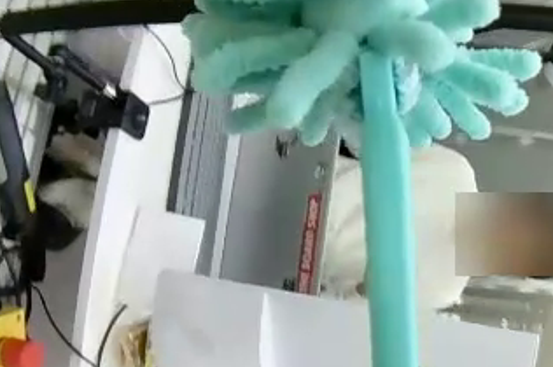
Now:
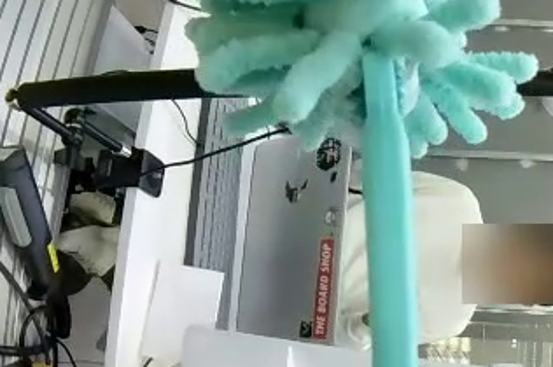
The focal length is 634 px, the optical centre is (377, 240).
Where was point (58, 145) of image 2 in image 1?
[41, 80]
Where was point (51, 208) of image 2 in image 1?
[31, 148]
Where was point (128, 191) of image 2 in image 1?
[110, 132]
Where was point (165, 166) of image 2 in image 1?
[150, 107]
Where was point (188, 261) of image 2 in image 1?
[170, 207]
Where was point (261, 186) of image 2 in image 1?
[250, 139]
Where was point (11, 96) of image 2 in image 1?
out of view
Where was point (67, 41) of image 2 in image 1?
out of view
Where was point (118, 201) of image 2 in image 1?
[100, 143]
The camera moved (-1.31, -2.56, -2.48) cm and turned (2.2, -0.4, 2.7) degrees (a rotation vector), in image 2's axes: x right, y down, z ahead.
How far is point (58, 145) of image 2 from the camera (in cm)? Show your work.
In image 1: (41, 80)
Lens distortion: too large to triangulate
Estimated depth ~ 69.6 cm
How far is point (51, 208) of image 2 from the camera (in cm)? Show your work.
In image 1: (31, 148)
Lens distortion: too large to triangulate
Estimated depth ~ 68.1 cm
